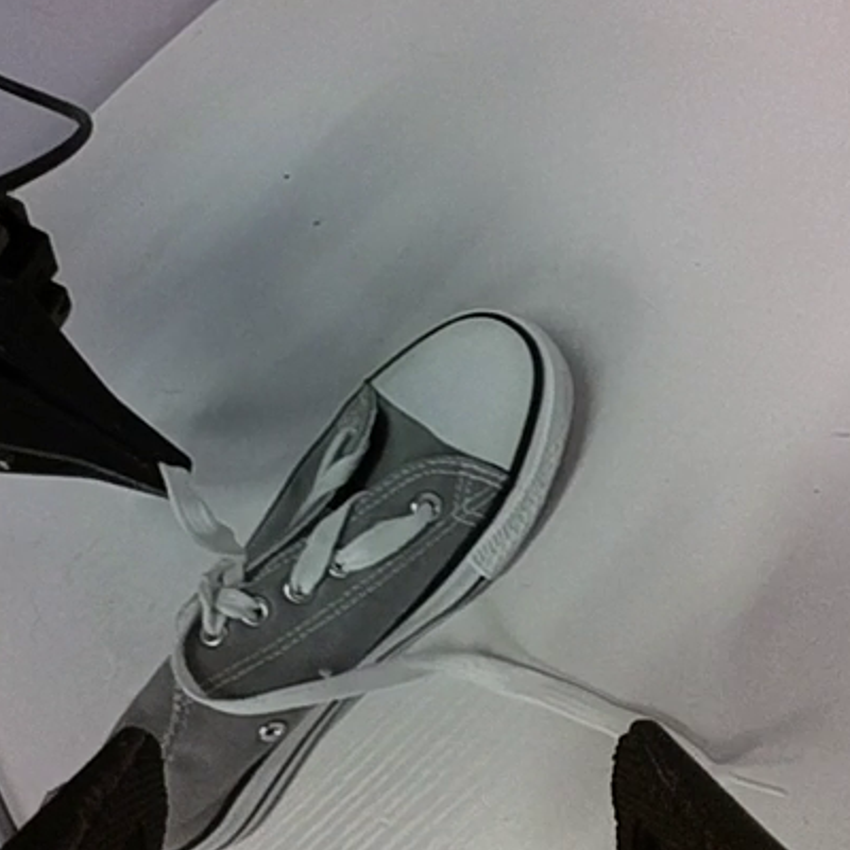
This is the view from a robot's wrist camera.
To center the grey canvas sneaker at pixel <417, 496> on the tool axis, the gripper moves 0.007 meters right and 0.046 meters down.
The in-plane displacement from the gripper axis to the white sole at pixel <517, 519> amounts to 0.041 meters right and 0.060 meters down.
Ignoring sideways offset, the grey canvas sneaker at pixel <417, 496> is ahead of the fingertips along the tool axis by 0.133 meters.
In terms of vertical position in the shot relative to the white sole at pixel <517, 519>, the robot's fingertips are further down.
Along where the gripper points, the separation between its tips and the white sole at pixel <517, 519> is 0.138 meters.
